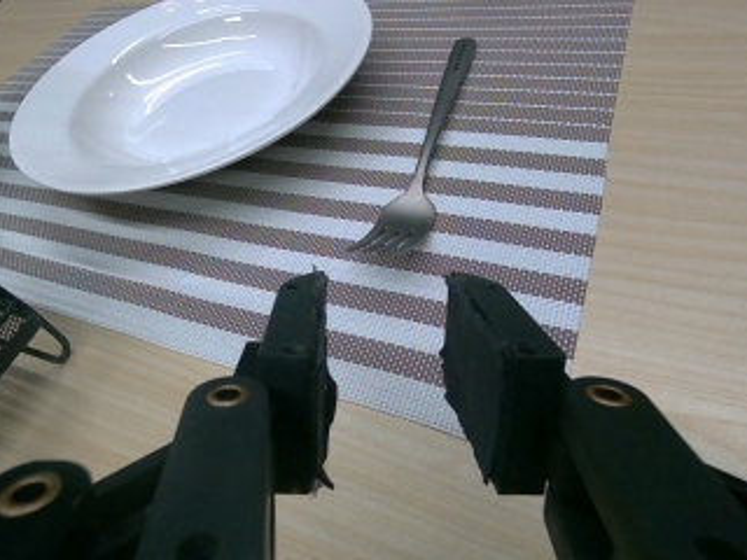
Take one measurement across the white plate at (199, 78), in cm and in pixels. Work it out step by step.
Real size: about 20.1 cm
Edges: (11, 145), (369, 25)
Size in pixels = sqrt((369 - 11)^2 + (145 - 25)^2) = 378 px
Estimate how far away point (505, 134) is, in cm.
24.5
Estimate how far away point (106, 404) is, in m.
0.197
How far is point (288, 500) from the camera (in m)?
0.160
